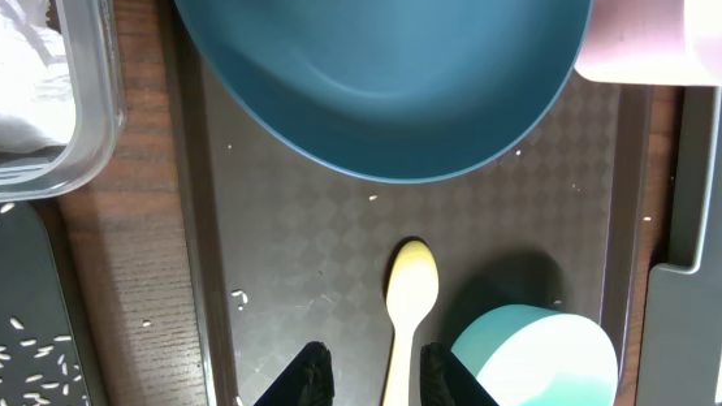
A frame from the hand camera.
The range offset of the surface at column 81, row 206 beyond the surface at column 61, row 48 is 53 millimetres.
From the camera's viewpoint, the closer of the surface at column 46, row 55 and the surface at column 142, row 243 is the surface at column 46, row 55.
From the viewpoint of this photo, the surface at column 403, row 156 is 211 millimetres away.
The direct distance between the surface at column 61, row 48 and the surface at column 403, row 156 works out to 142 millimetres.
Relative to the camera, the surface at column 181, row 257 sits at a depth of 216 millimetres.
Looking through the camera, the surface at column 547, row 378 is about 301 millimetres away.
Between the surface at column 81, row 206 and the surface at column 181, row 257, the distance is 50 millimetres.
